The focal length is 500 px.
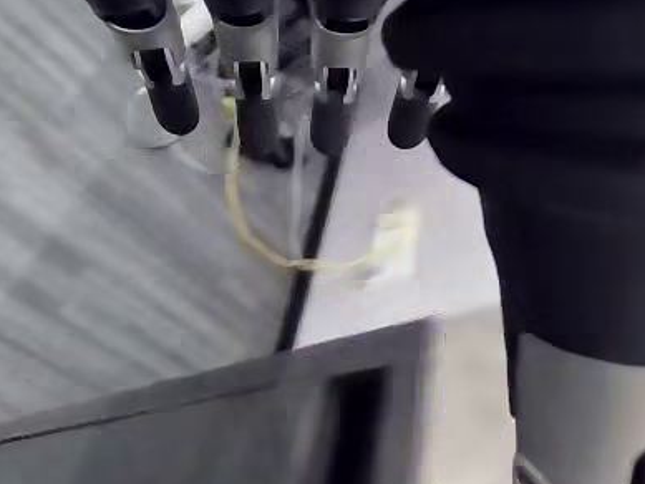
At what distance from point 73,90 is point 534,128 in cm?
102.7

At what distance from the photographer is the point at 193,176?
3.655 feet

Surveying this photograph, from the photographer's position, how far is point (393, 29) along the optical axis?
63mm

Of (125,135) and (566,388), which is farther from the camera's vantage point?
(125,135)

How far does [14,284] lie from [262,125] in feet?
2.47

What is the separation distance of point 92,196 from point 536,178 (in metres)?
0.96

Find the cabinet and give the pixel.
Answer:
(193, 483)

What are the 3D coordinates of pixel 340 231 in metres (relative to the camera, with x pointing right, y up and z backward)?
(0.035, 0.021, -0.986)

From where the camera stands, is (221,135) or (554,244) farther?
(221,135)

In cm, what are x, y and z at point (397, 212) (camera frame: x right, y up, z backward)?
(13.9, 5.4, -92.8)

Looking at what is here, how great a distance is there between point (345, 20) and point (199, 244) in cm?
98.2

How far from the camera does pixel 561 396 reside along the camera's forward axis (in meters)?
0.08

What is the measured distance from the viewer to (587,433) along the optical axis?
0.08 m

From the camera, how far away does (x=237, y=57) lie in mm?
158

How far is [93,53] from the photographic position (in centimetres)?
98.2

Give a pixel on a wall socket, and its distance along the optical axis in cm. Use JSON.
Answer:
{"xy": [390, 244], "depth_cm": 88.7}

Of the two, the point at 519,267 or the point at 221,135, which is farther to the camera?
the point at 221,135

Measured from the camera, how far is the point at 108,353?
87.8 cm

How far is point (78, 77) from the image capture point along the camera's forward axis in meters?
0.94
